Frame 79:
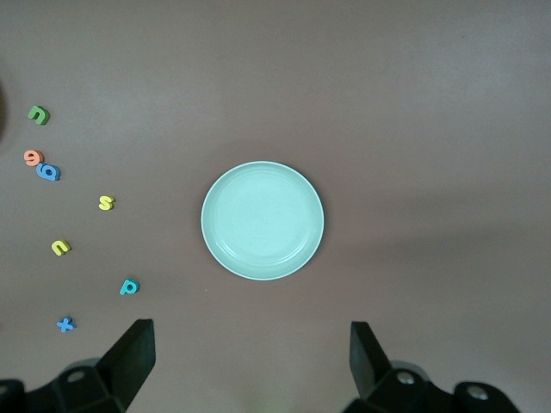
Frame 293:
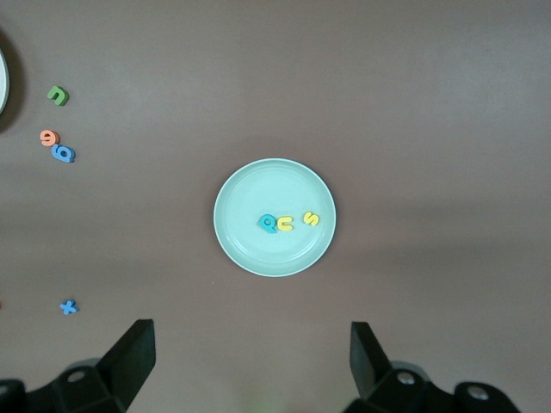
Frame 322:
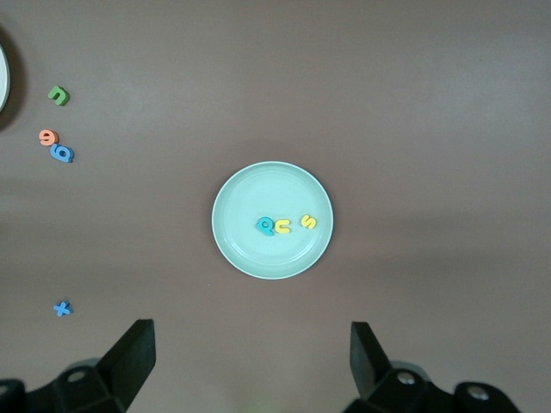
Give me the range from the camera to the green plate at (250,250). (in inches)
22.6

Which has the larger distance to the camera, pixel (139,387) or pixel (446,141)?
pixel (446,141)

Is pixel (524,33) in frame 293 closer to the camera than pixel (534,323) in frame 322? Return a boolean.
true

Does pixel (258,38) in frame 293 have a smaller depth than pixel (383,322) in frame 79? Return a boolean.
true

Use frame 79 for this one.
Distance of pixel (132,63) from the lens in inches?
20.3

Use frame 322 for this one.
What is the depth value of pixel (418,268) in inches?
23.0

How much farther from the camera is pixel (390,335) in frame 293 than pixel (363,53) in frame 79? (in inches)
3.9

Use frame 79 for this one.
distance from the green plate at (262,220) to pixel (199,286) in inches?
6.6

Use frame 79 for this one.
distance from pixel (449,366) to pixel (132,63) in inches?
30.0

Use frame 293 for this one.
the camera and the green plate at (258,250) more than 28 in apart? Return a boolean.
false

